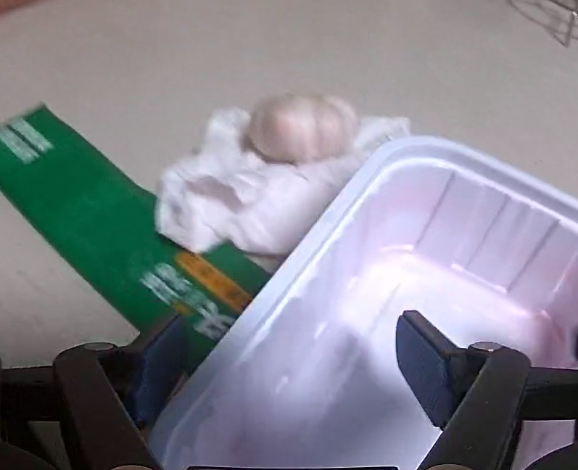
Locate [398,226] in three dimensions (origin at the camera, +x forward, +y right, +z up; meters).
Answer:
(0.228, 0.047, 0.003)

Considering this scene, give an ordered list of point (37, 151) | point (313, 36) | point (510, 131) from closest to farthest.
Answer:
point (37, 151)
point (510, 131)
point (313, 36)

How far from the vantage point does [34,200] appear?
24.0cm

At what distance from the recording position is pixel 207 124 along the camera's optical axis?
0.301 metres

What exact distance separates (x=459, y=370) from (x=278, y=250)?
13.8 centimetres

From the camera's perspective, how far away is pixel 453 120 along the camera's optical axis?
0.327 metres

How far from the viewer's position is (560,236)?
0.641 feet

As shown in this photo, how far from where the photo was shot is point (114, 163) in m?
0.283

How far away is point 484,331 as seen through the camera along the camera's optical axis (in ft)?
0.695

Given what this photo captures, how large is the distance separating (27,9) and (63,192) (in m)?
0.291

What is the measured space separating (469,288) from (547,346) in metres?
0.043

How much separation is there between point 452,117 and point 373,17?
155 millimetres

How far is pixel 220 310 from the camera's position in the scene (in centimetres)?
20.4

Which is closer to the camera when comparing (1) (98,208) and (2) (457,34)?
(1) (98,208)

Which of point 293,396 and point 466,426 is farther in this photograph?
point 293,396

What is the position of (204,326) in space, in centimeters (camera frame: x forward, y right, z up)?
(20.0, -3.2, -3.4)

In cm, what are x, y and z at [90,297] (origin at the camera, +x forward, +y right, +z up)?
(21.9, -8.4, -2.7)

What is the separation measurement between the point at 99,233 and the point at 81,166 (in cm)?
4.7

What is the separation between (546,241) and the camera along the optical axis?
200mm

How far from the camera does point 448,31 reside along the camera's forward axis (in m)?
0.423

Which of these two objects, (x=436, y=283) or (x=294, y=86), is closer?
(x=436, y=283)

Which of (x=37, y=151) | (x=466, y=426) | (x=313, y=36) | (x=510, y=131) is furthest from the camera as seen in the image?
(x=313, y=36)

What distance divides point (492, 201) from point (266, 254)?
97 millimetres
